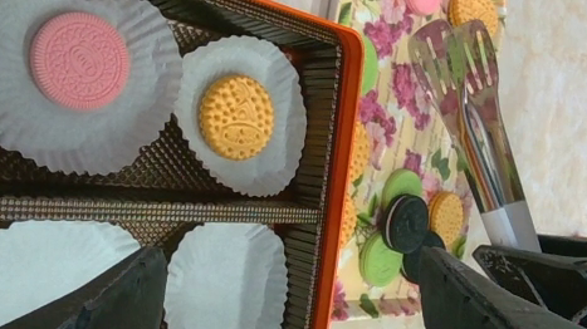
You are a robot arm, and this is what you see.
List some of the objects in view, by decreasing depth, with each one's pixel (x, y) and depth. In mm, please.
- yellow round cookie: [446, 209], 472 mm
- green cookie: [399, 182], 430 mm
- green cookie: [380, 265], 429 mm
- black sandwich cookie: [405, 227], 423 mm
- yellow round cookie: [358, 161], 396 mm
- green cookie: [370, 70], 395 mm
- yellow round cookie: [348, 221], 388 mm
- white paper liner: [268, 173], 328 mm
- yellow round cookie: [236, 112], 306 mm
- pink cookie: [78, 60], 248 mm

